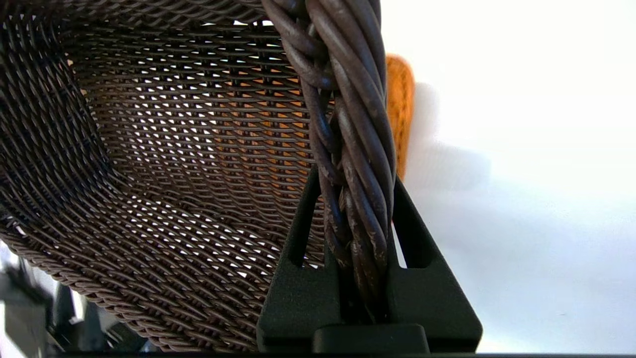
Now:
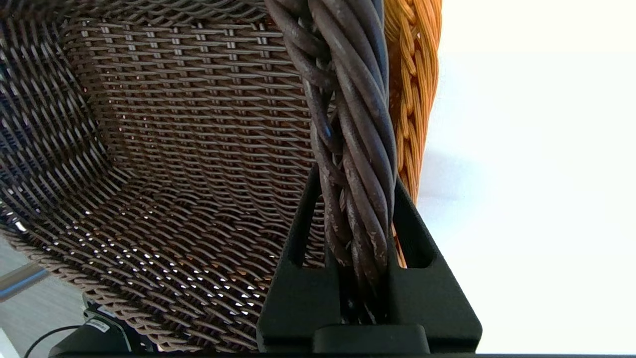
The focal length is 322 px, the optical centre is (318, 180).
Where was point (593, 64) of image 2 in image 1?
[523, 127]
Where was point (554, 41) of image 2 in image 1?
[500, 115]
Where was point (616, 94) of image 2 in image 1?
[539, 144]
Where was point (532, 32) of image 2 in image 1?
[488, 110]
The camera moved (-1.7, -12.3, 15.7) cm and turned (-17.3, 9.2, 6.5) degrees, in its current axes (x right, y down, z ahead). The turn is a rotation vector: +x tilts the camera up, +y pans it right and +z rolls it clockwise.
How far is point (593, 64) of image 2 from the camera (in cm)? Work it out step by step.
Match in image 1: (523, 127)
Lens distortion: small
Without the rotation = (523, 127) rotated by (17.3, -9.2, -6.5) degrees = (461, 7)
Disparity in x = 461 - 593 = -132 px
Pixels from centre = 461 - 318 = 143 px
Depth = (focal length × move right - pixels from centre × move ahead) / disparity = (322 × (-1.7) - 143 × 15.7) / (-132) = (-547.4 - 2245.1) / (-132) = -2792.5 / (-132) = 21.2 cm
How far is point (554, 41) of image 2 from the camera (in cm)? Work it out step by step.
Match in image 1: (500, 115)
Lens distortion: small
Without the rotation = (500, 115) rotated by (17.3, -9.2, -6.5) degrees = (440, -6)
Disparity in x = 440 - 554 = -114 px
Pixels from centre = 440 - 318 = 122 px
Depth = (focal length × move right - pixels from centre × move ahead) / disparity = (322 × (-1.7) - 122 × 15.7) / (-114) = (-547.4 - 1915.4) / (-114) = -2462.8 / (-114) = 21.6 cm
